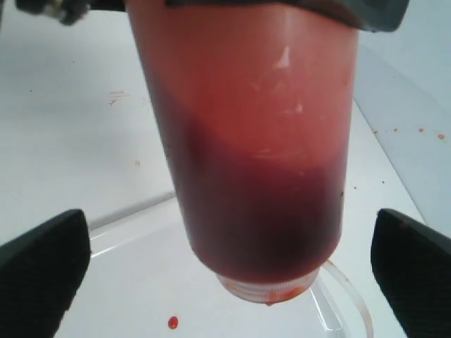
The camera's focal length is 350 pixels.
1. For the small red drop at [173, 323], what's the left/right correction for the gripper? Answer in mm.
42 left
2. How far must I push the gripper forward so the fingertips line up with the small red drop at [173, 323]? Answer in mm. Digits only.
115
3. How far above or below the gripper's pointing line is the small red drop at [173, 323] in the wrist camera image? Answer in mm.
151 down
